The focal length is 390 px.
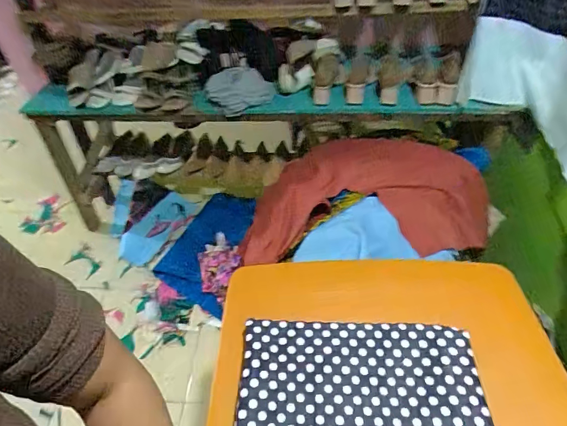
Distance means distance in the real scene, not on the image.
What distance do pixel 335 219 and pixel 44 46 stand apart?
44.28 inches

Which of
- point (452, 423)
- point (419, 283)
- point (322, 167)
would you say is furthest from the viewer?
point (322, 167)

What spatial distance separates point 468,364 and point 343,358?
0.16 metres

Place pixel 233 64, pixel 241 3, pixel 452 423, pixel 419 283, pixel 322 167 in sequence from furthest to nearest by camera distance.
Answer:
pixel 322 167 → pixel 233 64 → pixel 241 3 → pixel 419 283 → pixel 452 423

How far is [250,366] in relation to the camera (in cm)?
51.3

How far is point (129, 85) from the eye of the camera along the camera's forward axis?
1.30 metres

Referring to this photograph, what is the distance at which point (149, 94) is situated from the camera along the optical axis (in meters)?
1.28

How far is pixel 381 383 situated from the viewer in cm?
52.0

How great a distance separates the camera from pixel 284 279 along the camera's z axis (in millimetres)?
677

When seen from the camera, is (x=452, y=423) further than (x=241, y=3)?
No

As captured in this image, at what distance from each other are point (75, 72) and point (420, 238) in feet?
3.89

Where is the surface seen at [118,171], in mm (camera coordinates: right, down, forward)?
(-687, -170, 1639)

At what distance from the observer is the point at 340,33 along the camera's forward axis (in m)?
1.27

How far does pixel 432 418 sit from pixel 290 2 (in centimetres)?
110.9

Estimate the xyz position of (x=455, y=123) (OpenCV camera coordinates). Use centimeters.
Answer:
(52.0, -27.0, 119.0)

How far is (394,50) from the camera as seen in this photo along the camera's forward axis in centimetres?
131.7

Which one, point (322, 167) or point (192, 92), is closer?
point (192, 92)

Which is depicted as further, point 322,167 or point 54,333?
point 322,167

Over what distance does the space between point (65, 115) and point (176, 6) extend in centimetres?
50.3

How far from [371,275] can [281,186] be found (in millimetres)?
974

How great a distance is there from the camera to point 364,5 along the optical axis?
3.486 ft

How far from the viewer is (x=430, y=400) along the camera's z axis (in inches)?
19.81

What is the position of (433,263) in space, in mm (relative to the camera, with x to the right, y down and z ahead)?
(255, 86, 672)
